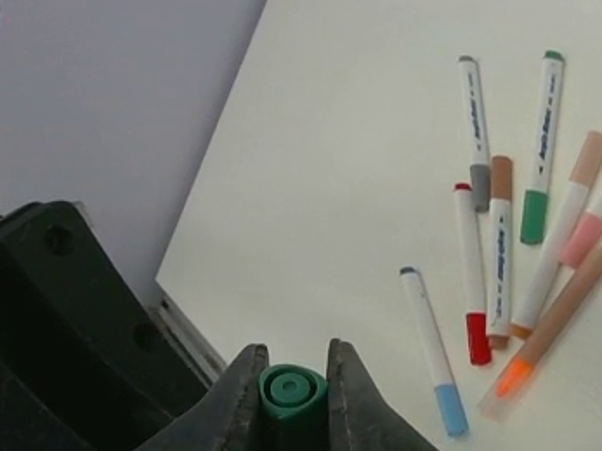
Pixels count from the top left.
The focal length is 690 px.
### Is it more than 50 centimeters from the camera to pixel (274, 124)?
yep

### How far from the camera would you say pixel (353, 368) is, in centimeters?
Looks like 12.2 centimeters.

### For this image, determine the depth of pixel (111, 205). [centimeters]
Pixel (111, 205) sits about 81.3 centimeters away.

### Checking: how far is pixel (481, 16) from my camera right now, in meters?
About 0.494 meters.

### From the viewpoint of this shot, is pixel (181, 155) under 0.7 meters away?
nope

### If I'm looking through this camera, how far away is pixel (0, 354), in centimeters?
Somewhere near 16.8 centimeters.

